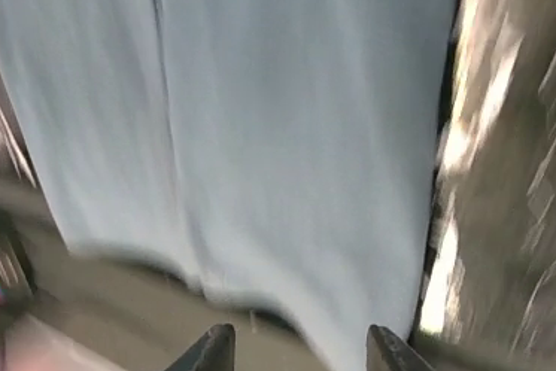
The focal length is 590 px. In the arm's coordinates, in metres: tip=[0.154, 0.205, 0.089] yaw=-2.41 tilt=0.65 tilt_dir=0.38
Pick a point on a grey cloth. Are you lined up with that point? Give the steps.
Grey cloth: at (221, 63)
Where the gripper would land if it went straight down: (435, 199)
Offset right in the picture ≈ -0.092 m
Offset up in the picture ≈ 0.030 m
Picture right, in the arm's axes = (cos(yaw), sin(yaw)) = (cos(-2.41), sin(-2.41)) = (-0.744, -0.668)
Picture up, in the arm's axes = (-sin(yaw), cos(yaw)) = (0.668, -0.744)
Move = offset right × picture right + offset up × picture up = -0.092 × (-0.744, -0.668) + 0.030 × (0.668, -0.744) = (0.088, 0.039) m
Goal = tip + move = (0.154, 0.205) + (0.088, 0.039) = (0.242, 0.244) m
Length of the move = √(0.088² + 0.039²) = 0.096 m
Lined up (within 0.02 m)? 0.096 ≥ 0.02, so no
